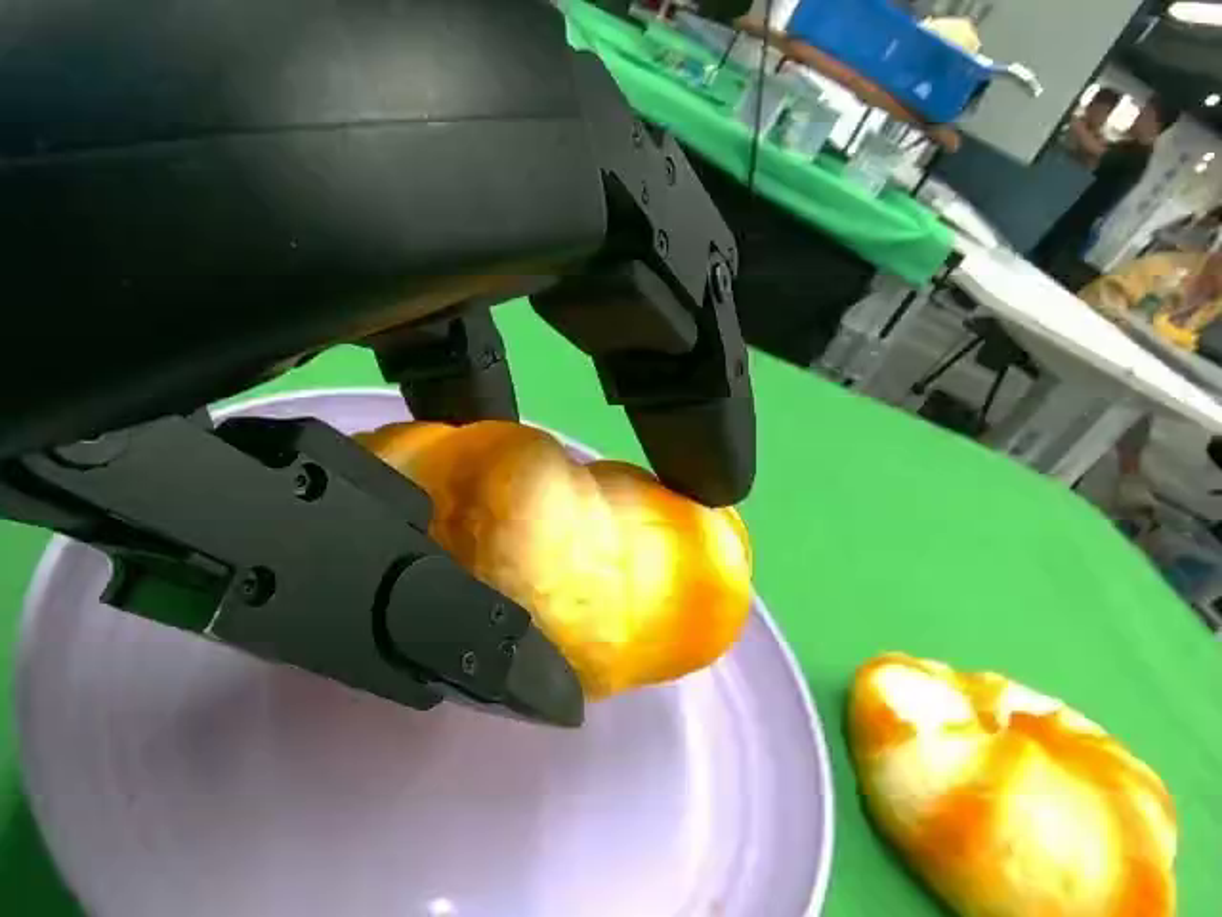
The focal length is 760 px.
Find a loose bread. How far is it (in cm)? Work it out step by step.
Pixel: (1011, 791)
Edge pixels: (858, 785), (1163, 785)
Apparent size = 1163 - 858 = 305 px
Actual size: about 9.2 cm
Depth = focal length * actual size / apparent size = 760 * 9.2 / 305 = 22.9 cm
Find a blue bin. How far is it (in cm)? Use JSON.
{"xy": [896, 37], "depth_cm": 84.0}
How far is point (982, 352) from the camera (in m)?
2.924
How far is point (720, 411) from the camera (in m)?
0.138
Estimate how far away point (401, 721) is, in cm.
18.4
